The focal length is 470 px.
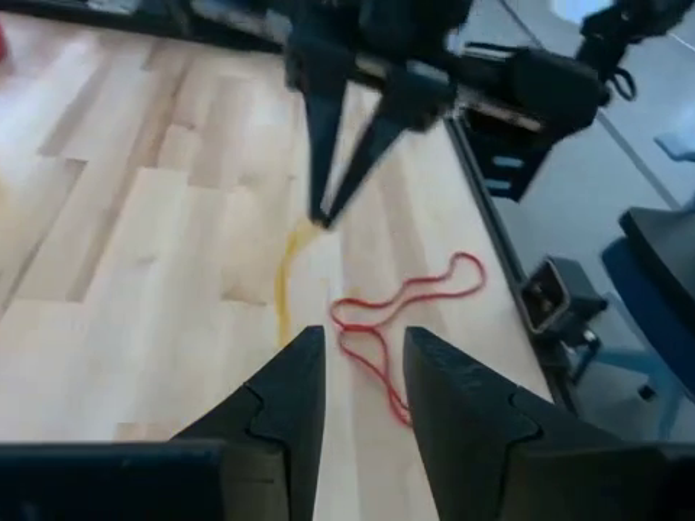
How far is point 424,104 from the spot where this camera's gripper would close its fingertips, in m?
0.126

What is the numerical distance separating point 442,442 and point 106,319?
274 mm

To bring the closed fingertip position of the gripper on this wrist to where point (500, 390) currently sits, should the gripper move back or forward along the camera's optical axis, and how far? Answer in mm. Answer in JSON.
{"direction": "back", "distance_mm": 36}

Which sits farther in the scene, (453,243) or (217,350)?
(453,243)

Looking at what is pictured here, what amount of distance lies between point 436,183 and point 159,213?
10.52 inches

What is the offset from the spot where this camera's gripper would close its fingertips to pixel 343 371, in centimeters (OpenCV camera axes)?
(-0.7, 5.2, 19.6)

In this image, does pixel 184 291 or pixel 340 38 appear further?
pixel 184 291

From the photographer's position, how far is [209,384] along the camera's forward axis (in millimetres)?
279

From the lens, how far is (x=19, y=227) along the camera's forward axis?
0.331 m

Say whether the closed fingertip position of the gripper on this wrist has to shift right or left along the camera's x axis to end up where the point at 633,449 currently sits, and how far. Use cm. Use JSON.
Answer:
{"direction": "right", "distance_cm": 2.0}

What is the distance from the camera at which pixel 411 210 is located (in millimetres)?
441

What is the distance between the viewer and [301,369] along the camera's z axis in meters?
0.080

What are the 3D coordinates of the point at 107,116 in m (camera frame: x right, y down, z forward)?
(-0.237, -0.142, 0.450)

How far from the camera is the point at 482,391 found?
73mm

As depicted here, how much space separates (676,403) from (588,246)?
2.572 ft

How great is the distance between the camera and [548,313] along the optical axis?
33.6 cm

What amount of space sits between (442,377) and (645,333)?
1.263 m

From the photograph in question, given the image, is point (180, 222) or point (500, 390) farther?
point (180, 222)

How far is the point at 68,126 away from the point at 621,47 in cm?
69.0

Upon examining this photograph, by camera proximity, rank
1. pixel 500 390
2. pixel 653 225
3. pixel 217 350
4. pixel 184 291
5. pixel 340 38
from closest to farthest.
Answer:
pixel 500 390, pixel 340 38, pixel 217 350, pixel 184 291, pixel 653 225

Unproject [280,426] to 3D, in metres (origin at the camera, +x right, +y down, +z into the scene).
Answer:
(-0.009, 0.022, 0.061)

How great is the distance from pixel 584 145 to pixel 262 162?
2472mm

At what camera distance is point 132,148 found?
0.421 metres

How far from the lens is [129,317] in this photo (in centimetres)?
29.9

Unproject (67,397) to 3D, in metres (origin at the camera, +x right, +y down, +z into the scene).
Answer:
(-0.159, 0.077, 0.254)

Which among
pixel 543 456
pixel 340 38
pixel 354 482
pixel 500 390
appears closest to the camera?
pixel 543 456

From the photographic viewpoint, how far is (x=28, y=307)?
288 mm
